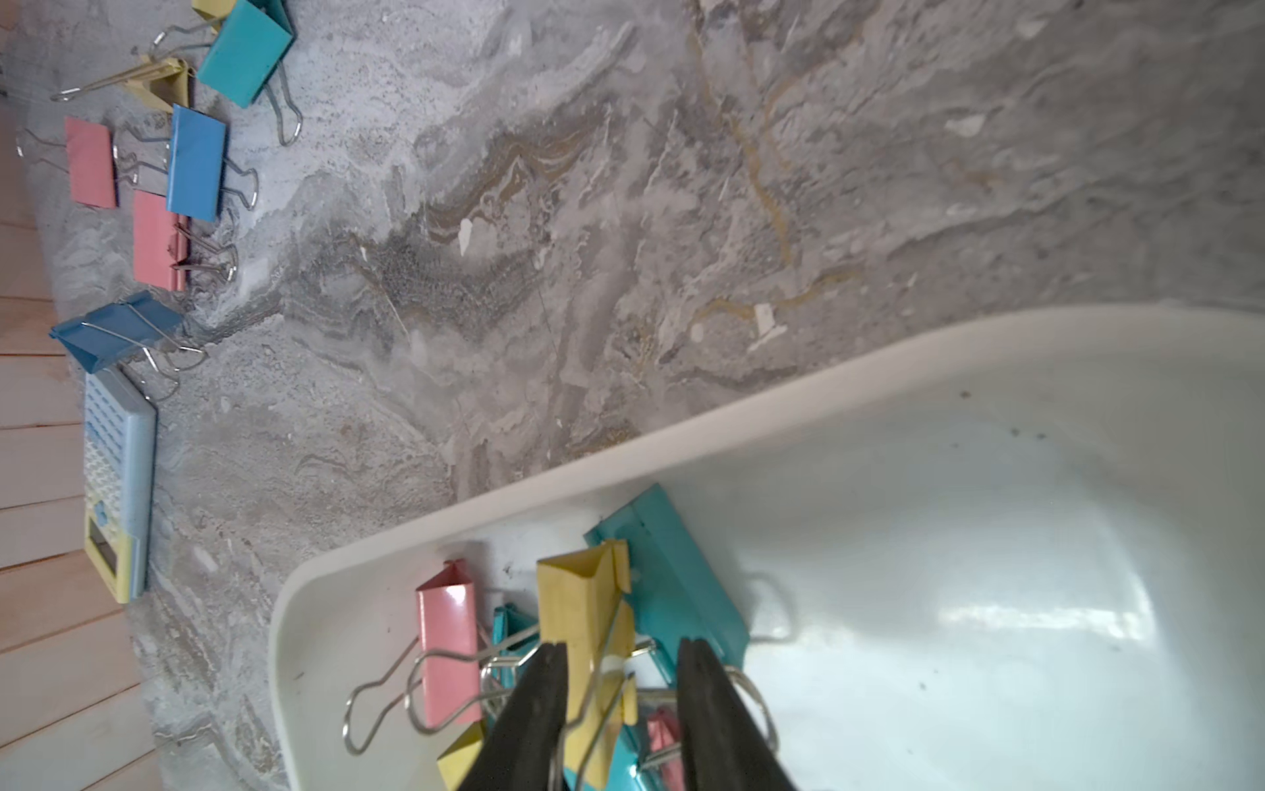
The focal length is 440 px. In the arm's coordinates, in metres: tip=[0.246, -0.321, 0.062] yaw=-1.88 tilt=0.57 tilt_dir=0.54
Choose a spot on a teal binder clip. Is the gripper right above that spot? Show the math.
Teal binder clip: pixel (257, 34)
Going straight down, the gripper lands at: (665, 594)
Gap right in the picture ≈ -0.197 m
Gap up in the picture ≈ 0.192 m
Picture right, in the arm's axes = (cos(yaw), sin(yaw)) = (cos(-1.88), sin(-1.88)) = (-0.304, -0.953)
Picture up, in the arm's axes = (-sin(yaw), cos(yaw)) = (0.953, -0.304)
Move = gap right * picture right + gap up * picture up = -0.197 * (-0.304, -0.953) + 0.192 * (0.953, -0.304) = (0.243, 0.129) m
New position = tip + move = (0.246, -0.321) + (0.243, 0.129) = (0.489, -0.192) m
Distance to move = sqrt(0.243^2 + 0.129^2) = 0.275 m
Lined up (within 0.02 m)? 0.275 >= 0.02, so no
